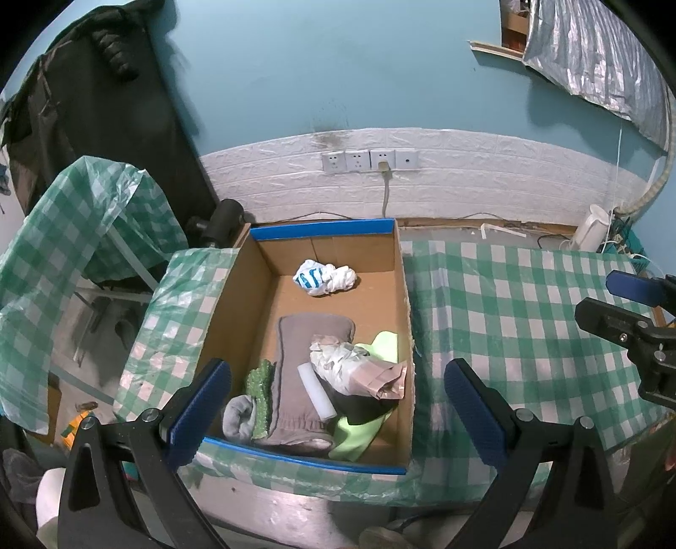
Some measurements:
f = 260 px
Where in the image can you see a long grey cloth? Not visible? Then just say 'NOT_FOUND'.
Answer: (291, 387)
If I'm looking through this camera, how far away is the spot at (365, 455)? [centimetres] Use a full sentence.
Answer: The spot at (365, 455) lies at roughly 26.0 centimetres from the camera.
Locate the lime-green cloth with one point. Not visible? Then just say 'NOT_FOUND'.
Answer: (359, 431)
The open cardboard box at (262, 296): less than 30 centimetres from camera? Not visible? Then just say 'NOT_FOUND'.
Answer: no
